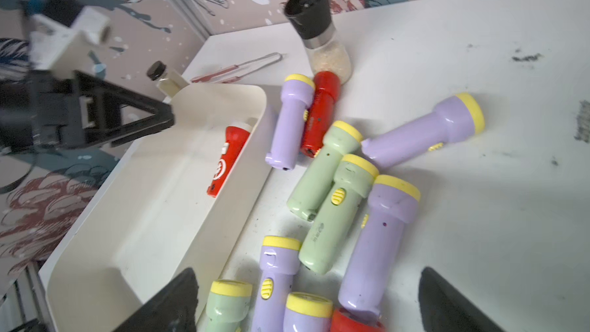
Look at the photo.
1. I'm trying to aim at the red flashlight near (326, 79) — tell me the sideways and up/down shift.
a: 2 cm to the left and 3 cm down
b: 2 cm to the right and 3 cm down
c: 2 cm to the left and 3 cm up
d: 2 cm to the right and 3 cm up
d
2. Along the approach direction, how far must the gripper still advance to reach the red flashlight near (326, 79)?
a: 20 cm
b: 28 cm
b
